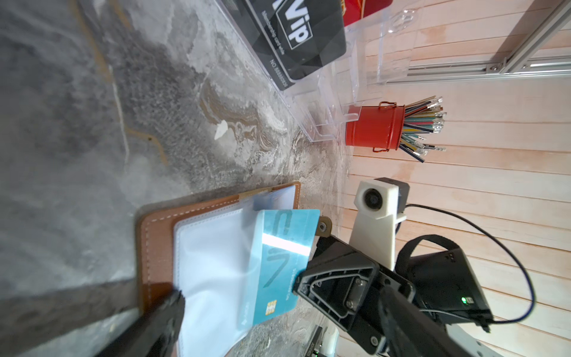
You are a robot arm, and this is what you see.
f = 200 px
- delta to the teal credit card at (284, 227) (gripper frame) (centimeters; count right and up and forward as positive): (0.4, 0.2, 4.8)
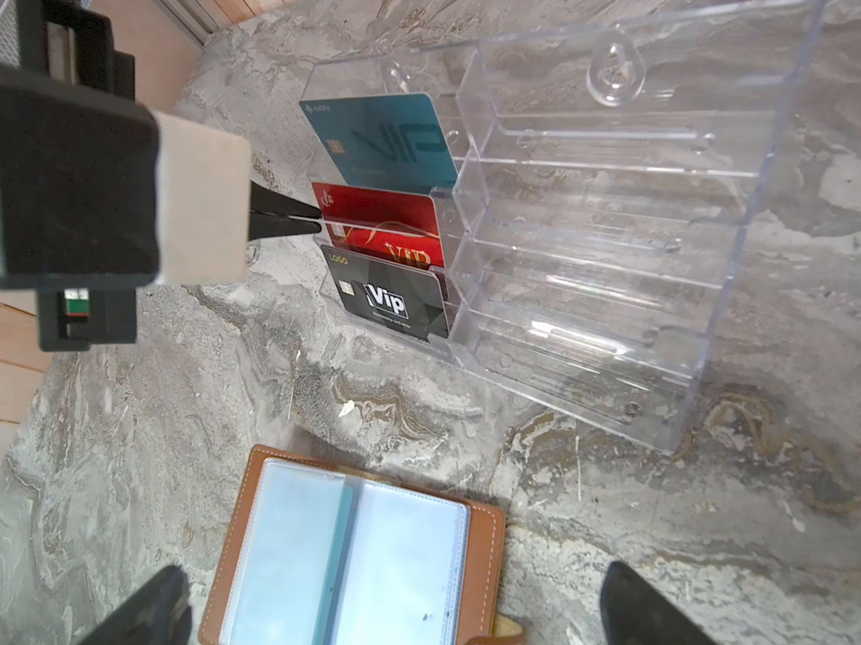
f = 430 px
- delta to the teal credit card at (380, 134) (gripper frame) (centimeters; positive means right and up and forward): (-0.3, 7.9, 16.7)
